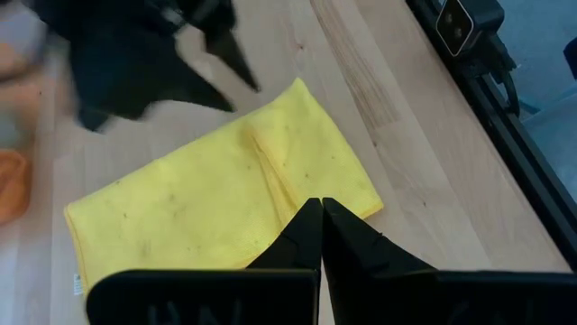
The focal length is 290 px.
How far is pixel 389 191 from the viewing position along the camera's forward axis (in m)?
0.264

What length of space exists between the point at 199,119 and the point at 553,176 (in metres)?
0.341

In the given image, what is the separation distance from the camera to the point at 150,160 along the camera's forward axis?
33.8cm

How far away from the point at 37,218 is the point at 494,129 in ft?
1.664

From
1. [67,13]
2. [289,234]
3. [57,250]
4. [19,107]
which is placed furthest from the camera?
[19,107]

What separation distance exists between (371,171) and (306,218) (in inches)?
7.91

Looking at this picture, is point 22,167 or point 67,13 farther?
point 22,167

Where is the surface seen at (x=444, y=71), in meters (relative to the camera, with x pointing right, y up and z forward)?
(0.153, 0.093, 0.287)

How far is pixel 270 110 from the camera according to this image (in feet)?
0.987

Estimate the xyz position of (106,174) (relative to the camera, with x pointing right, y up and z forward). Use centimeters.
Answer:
(-22.0, -1.1, 34.6)

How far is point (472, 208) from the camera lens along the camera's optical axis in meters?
0.244

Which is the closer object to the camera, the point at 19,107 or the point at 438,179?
the point at 438,179

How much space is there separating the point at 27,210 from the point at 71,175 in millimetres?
69

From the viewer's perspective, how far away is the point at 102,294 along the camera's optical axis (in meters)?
0.035

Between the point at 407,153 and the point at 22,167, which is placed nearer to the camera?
the point at 407,153

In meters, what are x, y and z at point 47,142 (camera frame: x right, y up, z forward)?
(-0.326, 0.031, 0.386)

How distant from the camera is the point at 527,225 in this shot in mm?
232

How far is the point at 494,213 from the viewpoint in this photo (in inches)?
9.42

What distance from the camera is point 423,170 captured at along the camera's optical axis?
263mm

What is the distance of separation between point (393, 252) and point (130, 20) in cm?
16.1

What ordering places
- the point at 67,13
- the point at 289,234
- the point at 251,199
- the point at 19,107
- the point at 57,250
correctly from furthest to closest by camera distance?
the point at 19,107
the point at 57,250
the point at 251,199
the point at 67,13
the point at 289,234

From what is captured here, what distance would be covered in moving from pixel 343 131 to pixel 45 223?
0.364 m

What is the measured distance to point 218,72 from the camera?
354mm
